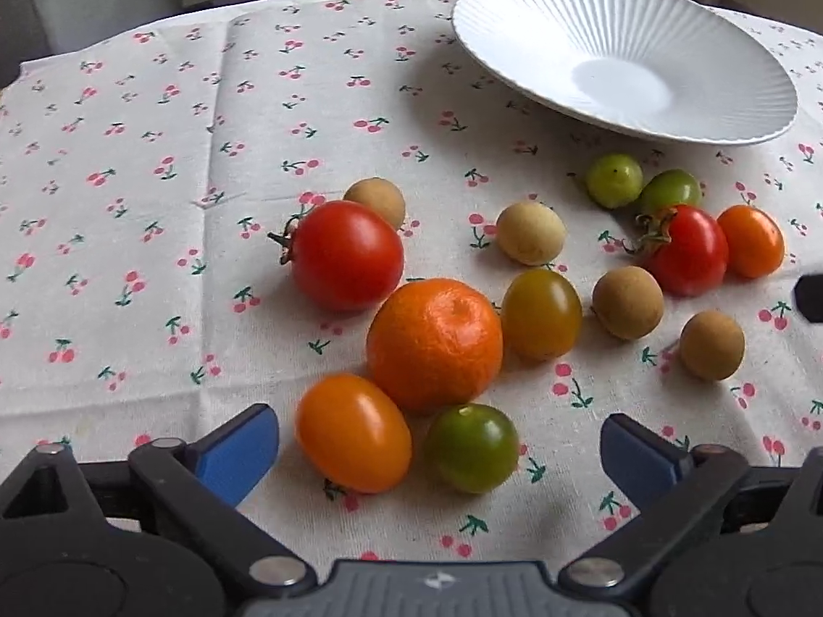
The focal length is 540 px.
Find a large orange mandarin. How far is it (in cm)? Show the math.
Location: (437, 336)
Edge pixels: (366, 358), (501, 331)
Size in the image = √((501 - 366)² + (358 - 331)²) = 138 px
Physical size ≈ 4.2 cm
Distance from the camera = focal length · physical size / size in the image = 540 · 4.2 / 138 = 16.4 cm
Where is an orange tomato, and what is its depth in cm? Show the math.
Location: (348, 427)
Edge pixels: (309, 389), (400, 480)
Size in the image = √((400 - 309)² + (480 - 389)²) = 129 px
Physical size ≈ 3.7 cm
Distance from the camera = focal length · physical size / size in the image = 540 · 3.7 / 129 = 15.5 cm
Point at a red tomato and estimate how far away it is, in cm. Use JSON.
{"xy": [690, 257], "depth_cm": 19.7}
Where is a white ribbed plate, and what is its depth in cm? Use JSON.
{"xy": [621, 54], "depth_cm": 32.2}
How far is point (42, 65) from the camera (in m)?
0.305
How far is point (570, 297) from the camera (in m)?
0.180
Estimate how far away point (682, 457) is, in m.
0.100
